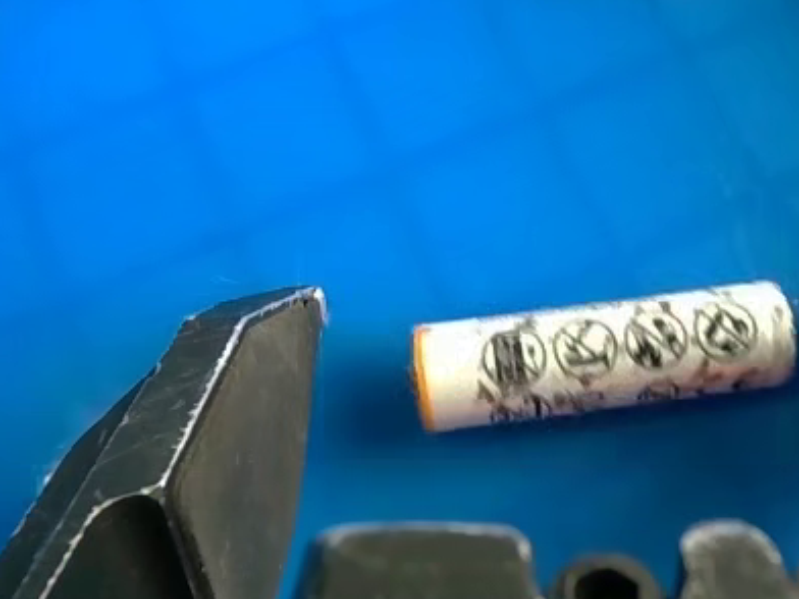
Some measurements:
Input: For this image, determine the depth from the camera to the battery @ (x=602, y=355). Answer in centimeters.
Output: It's about 10.1 cm away.
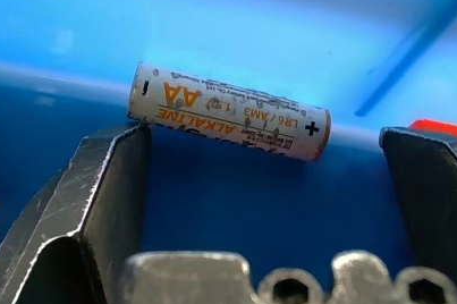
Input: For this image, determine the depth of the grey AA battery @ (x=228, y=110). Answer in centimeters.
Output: It's about 10.0 cm away.
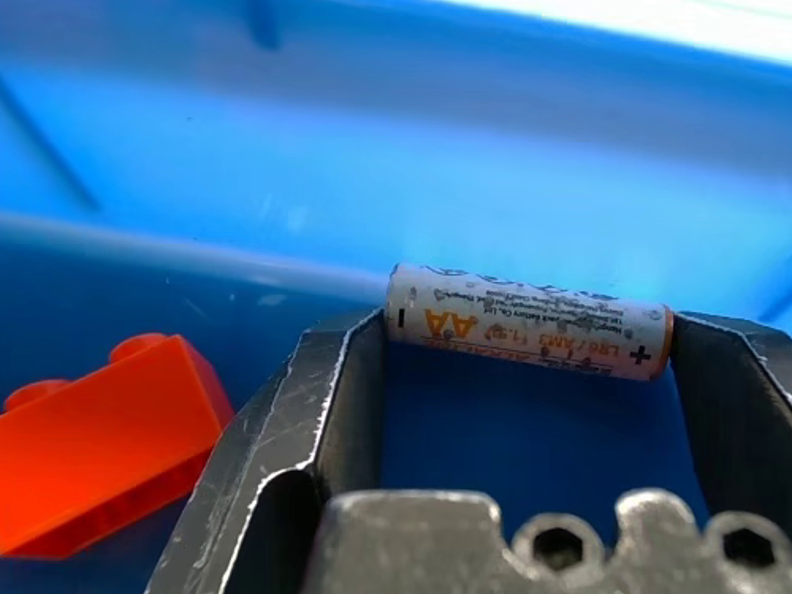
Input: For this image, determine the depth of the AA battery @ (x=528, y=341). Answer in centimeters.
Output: It's about 10.0 cm away.
